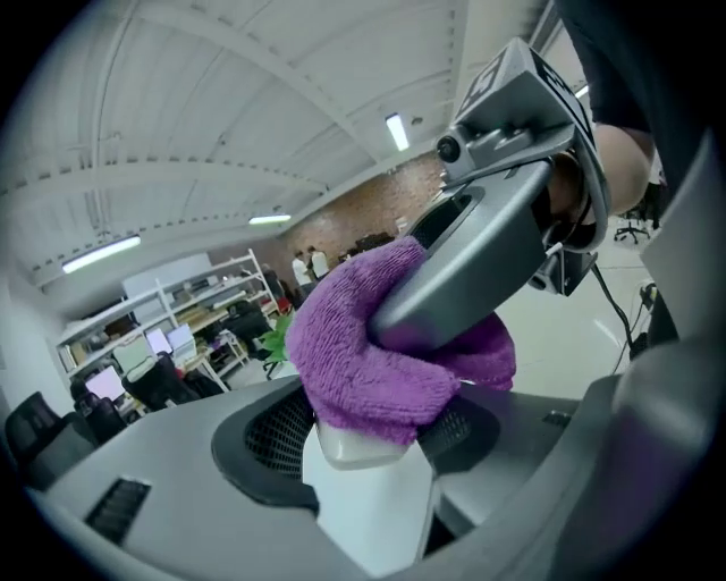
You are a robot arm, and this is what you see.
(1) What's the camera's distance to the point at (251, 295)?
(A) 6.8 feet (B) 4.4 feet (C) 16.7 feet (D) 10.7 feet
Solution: (D) 10.7 feet
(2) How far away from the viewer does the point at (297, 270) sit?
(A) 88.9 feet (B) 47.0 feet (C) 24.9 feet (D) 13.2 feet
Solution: (D) 13.2 feet
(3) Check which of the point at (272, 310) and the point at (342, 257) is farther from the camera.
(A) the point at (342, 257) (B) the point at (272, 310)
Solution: (A) the point at (342, 257)
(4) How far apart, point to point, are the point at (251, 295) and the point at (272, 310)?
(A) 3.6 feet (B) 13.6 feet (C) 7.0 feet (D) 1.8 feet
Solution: (D) 1.8 feet
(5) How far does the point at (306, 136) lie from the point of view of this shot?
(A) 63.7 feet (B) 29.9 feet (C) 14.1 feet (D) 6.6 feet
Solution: (D) 6.6 feet
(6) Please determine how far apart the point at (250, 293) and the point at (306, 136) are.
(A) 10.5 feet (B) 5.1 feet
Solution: (A) 10.5 feet
